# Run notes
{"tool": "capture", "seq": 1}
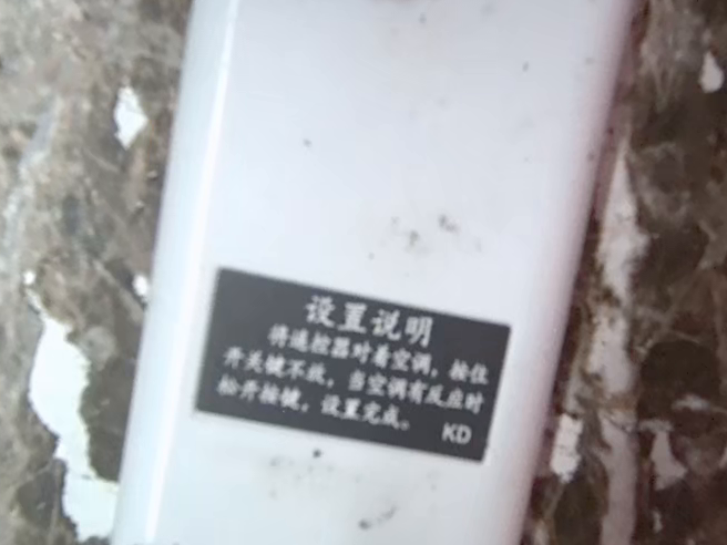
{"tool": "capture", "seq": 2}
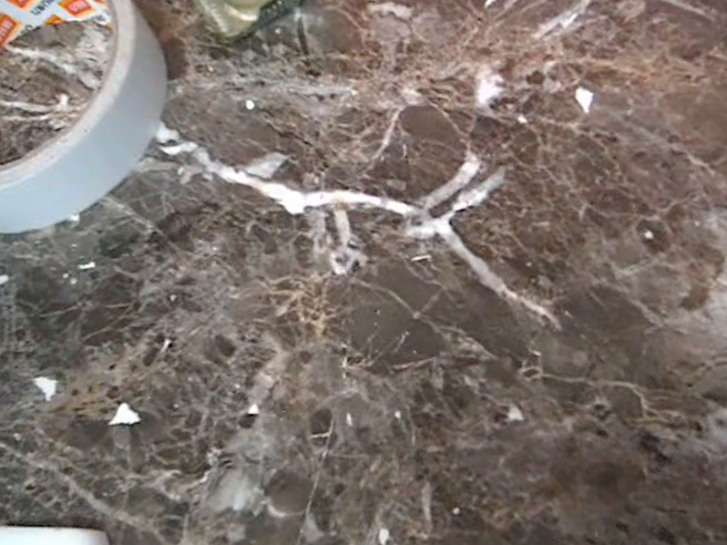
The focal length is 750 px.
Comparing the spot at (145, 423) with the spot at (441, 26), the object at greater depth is the spot at (441, 26).
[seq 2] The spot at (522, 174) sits 8.8 in from the camera.
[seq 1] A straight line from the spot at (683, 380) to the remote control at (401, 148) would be 2.4 in long.
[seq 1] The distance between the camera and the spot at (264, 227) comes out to 3.6 in.
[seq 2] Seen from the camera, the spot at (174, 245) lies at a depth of 9.4 in.
